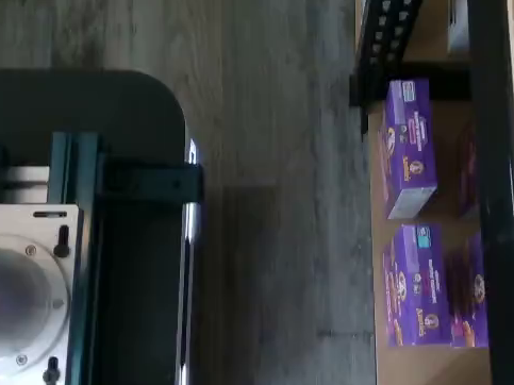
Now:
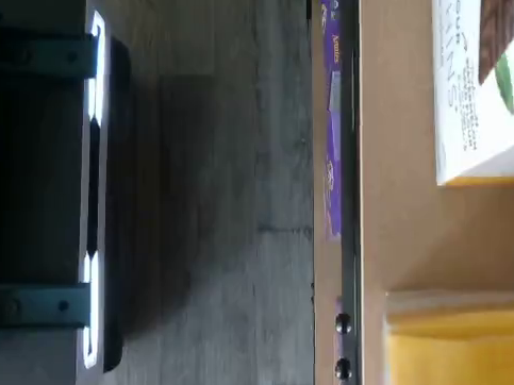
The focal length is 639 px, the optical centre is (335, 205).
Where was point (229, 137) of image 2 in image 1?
[289, 245]
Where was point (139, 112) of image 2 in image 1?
[206, 222]
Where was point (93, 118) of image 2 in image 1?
[187, 238]
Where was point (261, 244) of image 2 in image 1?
[320, 349]
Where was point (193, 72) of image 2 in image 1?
[255, 184]
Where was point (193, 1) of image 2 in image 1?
[256, 119]
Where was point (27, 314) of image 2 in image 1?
out of view
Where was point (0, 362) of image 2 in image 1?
out of view
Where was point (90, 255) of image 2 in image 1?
[181, 369]
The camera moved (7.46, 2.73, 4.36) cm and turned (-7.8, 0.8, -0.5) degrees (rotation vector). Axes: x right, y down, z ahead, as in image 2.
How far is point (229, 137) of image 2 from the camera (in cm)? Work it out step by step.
Match in image 1: (289, 245)
Lens distortion: small
With the camera's turn undone = (289, 245) rotated by (7.8, -0.8, 0.5) degrees = (280, 157)
Parallax in x = 280 - 229 = 51 px
Pixels from centre = 280 - 335 = -55 px
Depth = (focal length × move right - pixels from centre × move ahead) / parallax = (639 × 7.46 - (-55) × 4.36) / 51 = (4766.94 - (-239.8)) / 51 = 5006.74 / 51 = 98.2 cm
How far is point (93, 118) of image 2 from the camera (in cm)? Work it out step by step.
Match in image 1: (187, 238)
Lens distortion: small
With the camera's turn undone = (187, 238) rotated by (7.8, -0.8, 0.5) degrees = (177, 149)
Parallax in x = 177 - 93 = 84 px
Pixels from centre = 177 - 335 = -158 px
Depth = (focal length × move right - pixels from centre × move ahead) / parallax = (639 × 7.46 - (-158) × 4.36) / 84 = (4766.94 - (-688.88)) / 84 = 5455.82 / 84 = 65.0 cm
